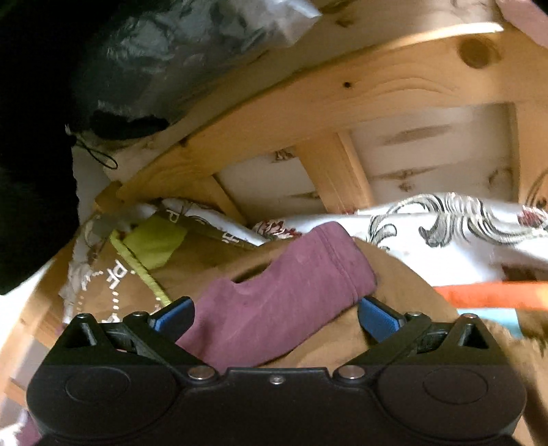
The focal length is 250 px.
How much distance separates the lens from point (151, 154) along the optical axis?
27.4 centimetres

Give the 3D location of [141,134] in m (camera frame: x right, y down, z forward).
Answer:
(-0.114, -0.085, 0.179)

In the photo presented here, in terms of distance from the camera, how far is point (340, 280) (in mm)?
147

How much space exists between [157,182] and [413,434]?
347mm

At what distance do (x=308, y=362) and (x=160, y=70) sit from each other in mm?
189

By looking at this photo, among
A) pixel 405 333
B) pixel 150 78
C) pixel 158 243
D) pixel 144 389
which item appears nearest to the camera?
pixel 144 389

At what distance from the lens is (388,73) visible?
0.379 feet

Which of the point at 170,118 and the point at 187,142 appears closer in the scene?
the point at 170,118

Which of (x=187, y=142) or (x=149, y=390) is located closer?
(x=149, y=390)

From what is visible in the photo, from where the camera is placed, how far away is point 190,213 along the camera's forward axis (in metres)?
0.311

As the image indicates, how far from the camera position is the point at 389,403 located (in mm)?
42

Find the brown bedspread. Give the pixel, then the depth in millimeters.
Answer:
(341, 336), 132 millimeters

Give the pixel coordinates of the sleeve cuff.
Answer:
(291, 295)

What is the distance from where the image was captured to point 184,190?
0.988 ft

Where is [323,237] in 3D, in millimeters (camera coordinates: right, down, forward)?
(29, 0, 168)

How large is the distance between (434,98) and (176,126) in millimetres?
219

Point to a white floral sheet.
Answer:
[445, 222]

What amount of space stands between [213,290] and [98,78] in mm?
183

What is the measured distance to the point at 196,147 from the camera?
0.232 meters

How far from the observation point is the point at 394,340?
0.234 ft
